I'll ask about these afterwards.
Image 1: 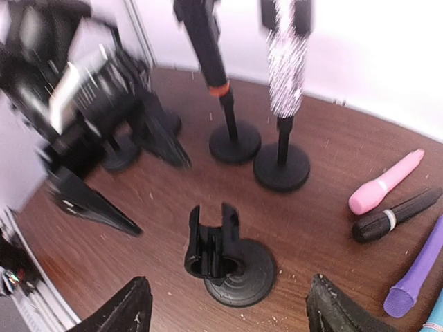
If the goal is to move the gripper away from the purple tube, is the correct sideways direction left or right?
left

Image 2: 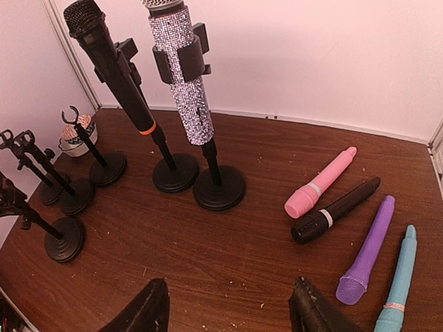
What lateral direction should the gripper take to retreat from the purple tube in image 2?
left

